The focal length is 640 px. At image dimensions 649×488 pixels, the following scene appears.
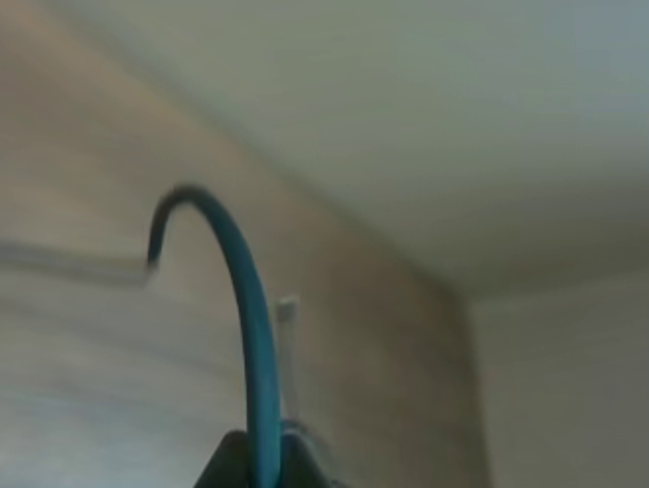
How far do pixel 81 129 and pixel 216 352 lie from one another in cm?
20.3

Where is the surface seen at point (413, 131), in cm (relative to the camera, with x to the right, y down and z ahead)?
(8.4, -10.9, 62.7)

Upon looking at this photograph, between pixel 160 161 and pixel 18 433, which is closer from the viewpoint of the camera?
pixel 18 433

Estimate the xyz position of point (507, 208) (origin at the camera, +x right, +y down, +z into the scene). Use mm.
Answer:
(215, -42, 777)

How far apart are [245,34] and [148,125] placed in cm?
10.8

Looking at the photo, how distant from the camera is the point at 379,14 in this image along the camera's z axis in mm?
487

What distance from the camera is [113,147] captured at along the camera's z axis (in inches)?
18.75

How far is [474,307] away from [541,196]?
34.7cm

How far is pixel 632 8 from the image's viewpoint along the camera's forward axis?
49.3 cm

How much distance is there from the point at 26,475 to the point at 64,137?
0.224 m

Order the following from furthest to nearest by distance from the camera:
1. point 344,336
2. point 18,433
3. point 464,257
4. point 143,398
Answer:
point 464,257, point 344,336, point 143,398, point 18,433

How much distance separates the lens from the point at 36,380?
1.221 ft

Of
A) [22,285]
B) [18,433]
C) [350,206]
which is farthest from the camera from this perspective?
[350,206]

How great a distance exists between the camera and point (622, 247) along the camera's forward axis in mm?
880

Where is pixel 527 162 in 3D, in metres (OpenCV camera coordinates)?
(0.210, -0.085, 0.687)

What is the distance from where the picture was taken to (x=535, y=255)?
904mm

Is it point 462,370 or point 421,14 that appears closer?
point 421,14

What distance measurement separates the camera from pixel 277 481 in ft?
0.255

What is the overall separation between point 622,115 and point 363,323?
13.31 inches

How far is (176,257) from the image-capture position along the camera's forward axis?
50.5 cm

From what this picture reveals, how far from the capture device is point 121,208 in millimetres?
468

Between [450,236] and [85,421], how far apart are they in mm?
560

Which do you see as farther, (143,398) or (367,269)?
(367,269)
